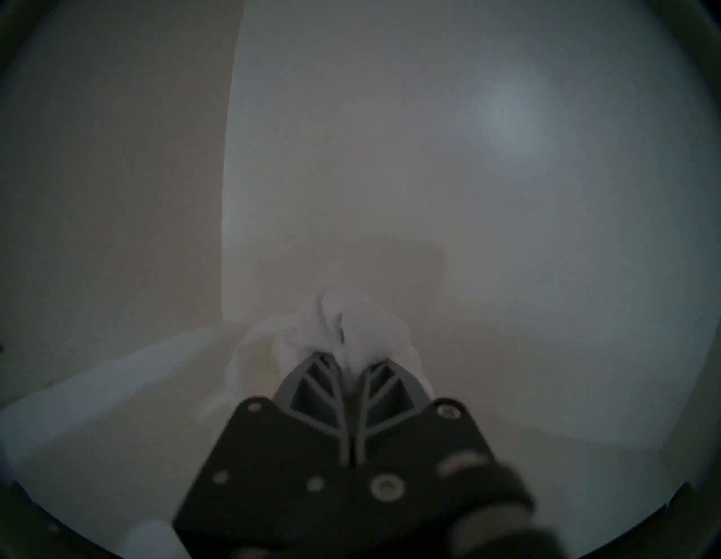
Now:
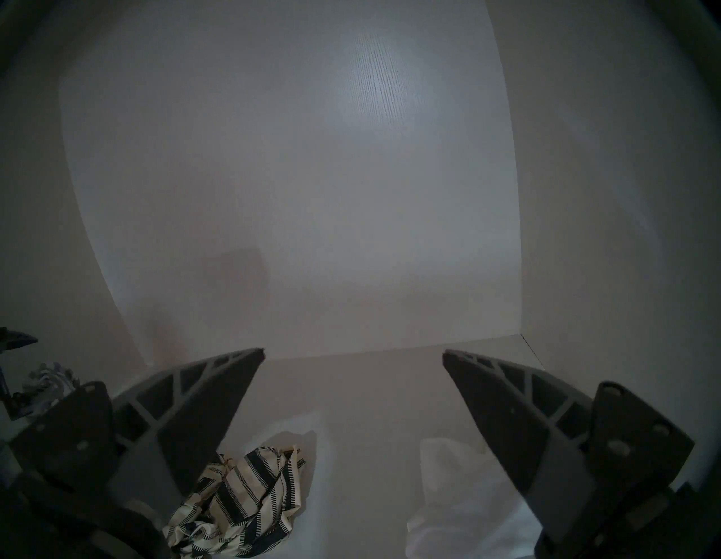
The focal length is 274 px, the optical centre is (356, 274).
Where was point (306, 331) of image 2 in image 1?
[451, 366]
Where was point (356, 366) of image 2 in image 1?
[503, 435]
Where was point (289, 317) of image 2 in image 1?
[440, 342]
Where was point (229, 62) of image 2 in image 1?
[513, 26]
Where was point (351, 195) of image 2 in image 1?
[601, 233]
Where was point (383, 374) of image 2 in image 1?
[539, 458]
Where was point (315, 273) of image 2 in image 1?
[506, 305]
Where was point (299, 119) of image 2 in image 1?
[579, 123]
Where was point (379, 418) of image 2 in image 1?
[545, 515]
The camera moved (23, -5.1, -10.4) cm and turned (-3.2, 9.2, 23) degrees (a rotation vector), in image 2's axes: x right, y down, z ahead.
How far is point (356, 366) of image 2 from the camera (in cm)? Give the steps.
Match in image 1: (503, 435)
Lens distortion: too large to triangulate
Depth ≈ 52.5 cm
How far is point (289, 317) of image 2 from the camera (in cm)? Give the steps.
Match in image 1: (440, 342)
Lens distortion: small
With the camera's turn undone = (440, 342) rotated by (3.2, -9.2, -23) degrees = (410, 296)
Disparity in x = 410 - 289 = 121 px
Pixels from centre = 410 - 356 = 54 px
Depth = (focal length · move right - pixels from centre · move ahead) / disparity = (274 · 23 - 54 · (-10.4)) / 121 = (6302 - (-561.6)) / 121 = 6863.6 / 121 = 56.7 cm
